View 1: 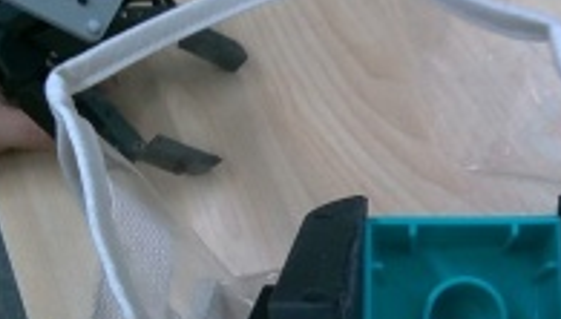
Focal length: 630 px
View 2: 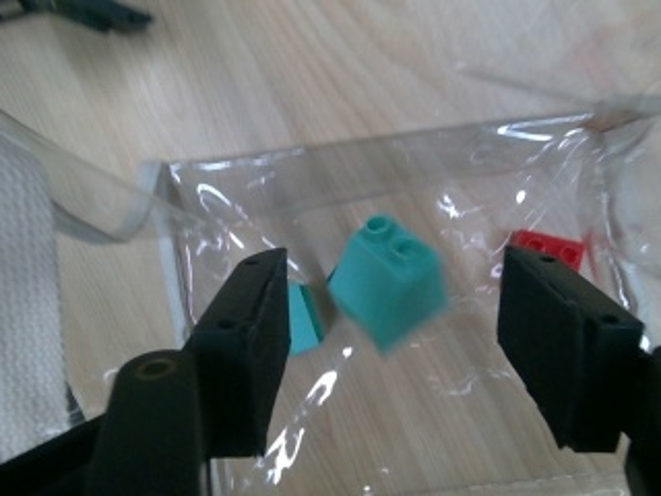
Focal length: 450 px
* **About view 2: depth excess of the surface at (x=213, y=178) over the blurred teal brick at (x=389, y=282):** 4.9 cm
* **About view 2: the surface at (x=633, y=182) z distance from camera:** 22.4 cm
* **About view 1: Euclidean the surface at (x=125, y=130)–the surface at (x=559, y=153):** 24.7 cm
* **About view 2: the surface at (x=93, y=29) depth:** 24.5 cm
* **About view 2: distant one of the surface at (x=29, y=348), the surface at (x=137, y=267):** The surface at (x=137, y=267)
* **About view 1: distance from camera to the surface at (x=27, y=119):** 39.4 cm
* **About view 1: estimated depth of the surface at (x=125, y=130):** 36.8 cm
